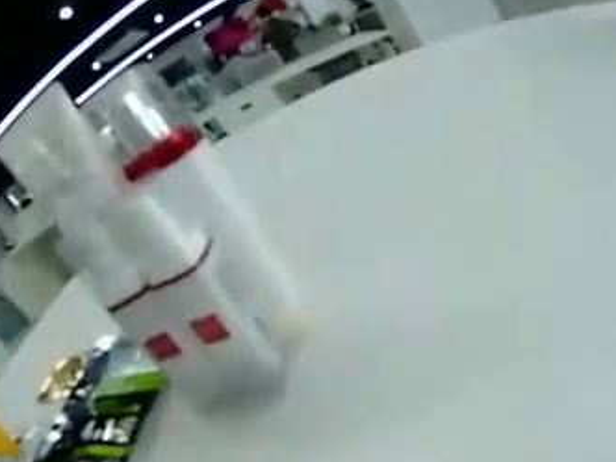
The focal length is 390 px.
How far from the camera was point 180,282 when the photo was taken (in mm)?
153

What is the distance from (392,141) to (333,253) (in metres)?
0.200

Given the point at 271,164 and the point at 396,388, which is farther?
the point at 271,164

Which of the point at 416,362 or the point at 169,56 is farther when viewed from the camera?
the point at 169,56

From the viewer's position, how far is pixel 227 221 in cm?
17.6

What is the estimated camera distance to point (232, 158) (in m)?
0.742

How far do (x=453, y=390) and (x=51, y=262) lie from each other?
3737 mm

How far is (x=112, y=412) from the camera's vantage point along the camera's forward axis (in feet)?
0.705

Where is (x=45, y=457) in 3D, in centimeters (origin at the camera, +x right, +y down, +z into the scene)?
(-18.6, 16.3, 19.9)

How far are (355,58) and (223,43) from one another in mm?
1994

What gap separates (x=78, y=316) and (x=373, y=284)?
0.391 meters

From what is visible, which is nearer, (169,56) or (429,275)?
(429,275)

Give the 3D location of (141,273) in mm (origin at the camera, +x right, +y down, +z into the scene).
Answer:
(-71, 17, 155)

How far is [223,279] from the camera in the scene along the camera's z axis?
0.542 ft

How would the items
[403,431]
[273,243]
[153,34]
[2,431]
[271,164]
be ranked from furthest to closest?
[153,34] → [271,164] → [273,243] → [2,431] → [403,431]

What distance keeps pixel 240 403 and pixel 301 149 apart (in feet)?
1.421

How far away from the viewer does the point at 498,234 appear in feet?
0.714

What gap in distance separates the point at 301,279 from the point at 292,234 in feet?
0.240

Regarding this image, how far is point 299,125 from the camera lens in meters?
0.710

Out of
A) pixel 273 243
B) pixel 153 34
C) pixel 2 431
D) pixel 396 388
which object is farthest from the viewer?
pixel 153 34

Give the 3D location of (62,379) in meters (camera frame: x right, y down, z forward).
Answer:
(-0.233, 0.139, 0.297)

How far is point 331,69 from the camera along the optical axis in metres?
2.913

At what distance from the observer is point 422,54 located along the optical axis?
0.843 metres
